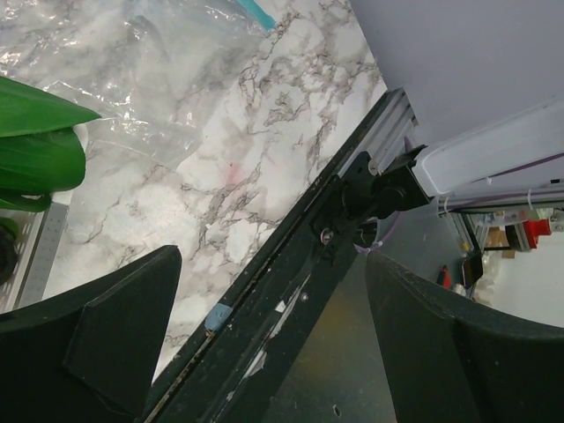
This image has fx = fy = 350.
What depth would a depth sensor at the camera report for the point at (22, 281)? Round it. Its depth is about 22 cm.
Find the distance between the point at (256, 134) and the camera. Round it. Maybe 45 cm.
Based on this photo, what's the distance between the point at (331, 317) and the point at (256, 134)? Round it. I get 30 cm.
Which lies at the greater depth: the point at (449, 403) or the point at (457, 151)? Looks like the point at (457, 151).
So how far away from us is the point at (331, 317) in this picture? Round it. Maybe 53 cm.
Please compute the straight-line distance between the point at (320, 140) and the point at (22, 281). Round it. About 42 cm.
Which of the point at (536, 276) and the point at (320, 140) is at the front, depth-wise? The closer one is the point at (320, 140).
